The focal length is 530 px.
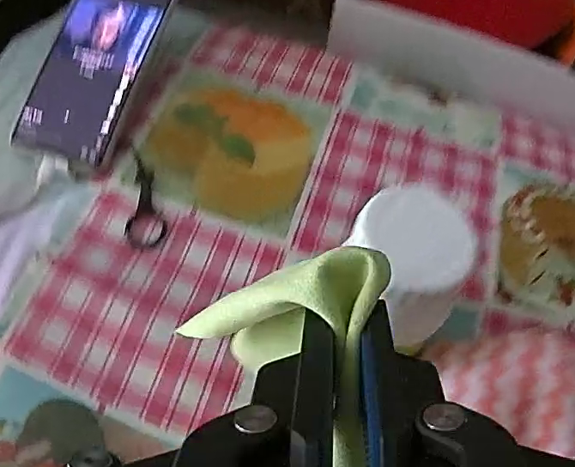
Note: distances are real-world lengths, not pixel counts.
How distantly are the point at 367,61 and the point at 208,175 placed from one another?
206 millimetres

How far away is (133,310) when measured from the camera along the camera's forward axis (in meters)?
0.27

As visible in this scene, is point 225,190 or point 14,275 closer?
point 14,275

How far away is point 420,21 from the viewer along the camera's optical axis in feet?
1.34

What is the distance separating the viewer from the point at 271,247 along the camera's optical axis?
308 mm

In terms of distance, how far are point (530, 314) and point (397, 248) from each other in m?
0.15

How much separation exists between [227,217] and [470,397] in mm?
172

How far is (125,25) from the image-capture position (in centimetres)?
33.6

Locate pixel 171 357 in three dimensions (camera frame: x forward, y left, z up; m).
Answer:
(0.264, 0.060, -0.064)

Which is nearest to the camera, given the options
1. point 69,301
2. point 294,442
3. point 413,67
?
point 294,442

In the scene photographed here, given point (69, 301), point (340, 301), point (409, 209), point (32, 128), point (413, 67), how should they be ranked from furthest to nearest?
point (413, 67) → point (32, 128) → point (69, 301) → point (409, 209) → point (340, 301)

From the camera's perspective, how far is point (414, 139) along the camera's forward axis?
14.28 inches

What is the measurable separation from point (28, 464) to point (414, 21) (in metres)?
0.42

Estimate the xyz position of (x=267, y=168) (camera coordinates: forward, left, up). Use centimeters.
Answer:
(33.8, 1.3, 4.1)

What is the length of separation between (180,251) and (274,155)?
0.300 feet

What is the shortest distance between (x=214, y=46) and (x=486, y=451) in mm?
381

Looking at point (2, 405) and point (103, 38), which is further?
point (103, 38)

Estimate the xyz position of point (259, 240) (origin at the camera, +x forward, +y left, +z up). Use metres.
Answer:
(0.309, 0.016, -0.004)

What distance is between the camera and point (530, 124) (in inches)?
15.13

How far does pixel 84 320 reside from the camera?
0.870 ft

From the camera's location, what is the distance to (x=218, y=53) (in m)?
0.39

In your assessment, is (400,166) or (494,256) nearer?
(494,256)

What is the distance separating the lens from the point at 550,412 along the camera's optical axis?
21.5cm
